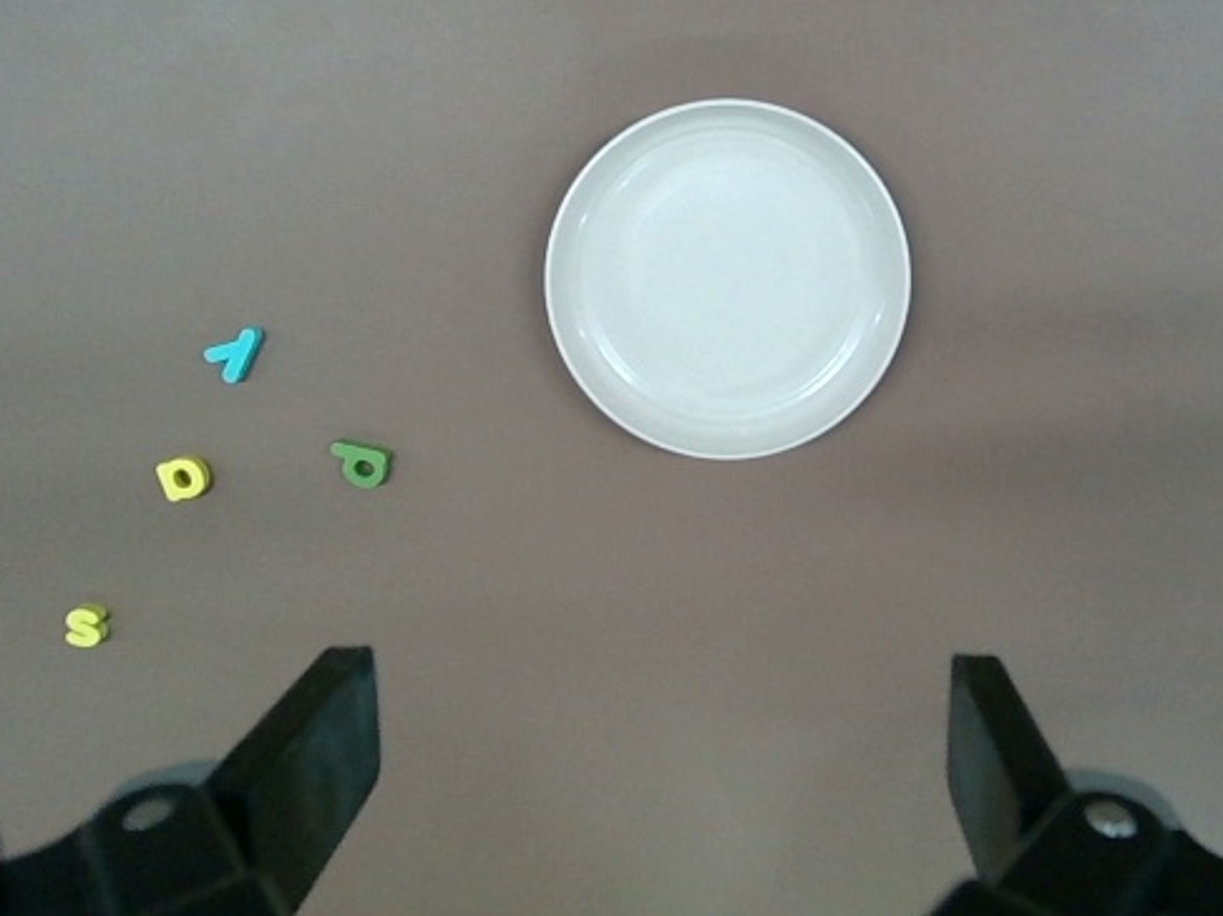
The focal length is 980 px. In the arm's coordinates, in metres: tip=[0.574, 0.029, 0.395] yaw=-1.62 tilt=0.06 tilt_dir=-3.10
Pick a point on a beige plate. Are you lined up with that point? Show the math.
Beige plate: pixel (725, 280)
Going straight down, the gripper lands at: (706, 306)
Error right in the image ≈ 0.011 m
Error up in the image ≈ 0.015 m
Image right, in the arm's axes = (cos(yaw), sin(yaw)) = (cos(-1.62), sin(-1.62)) = (-0.049, -0.999)
Image up, in the arm's axes = (-sin(yaw), cos(yaw)) = (0.999, -0.049)
Move = error right · image right + error up · image up = 0.011 · (-0.049, -0.999) + 0.015 · (0.999, -0.049) = (0.014, -0.012) m
Goal = tip + move = (0.574, 0.029) + (0.014, -0.012) = (0.588, 0.017) m
Distance to move = √(0.014² + (-0.012)²) = 0.018 m
Lined up (within 0.02 m)? 0.018 < 0.02, so yes
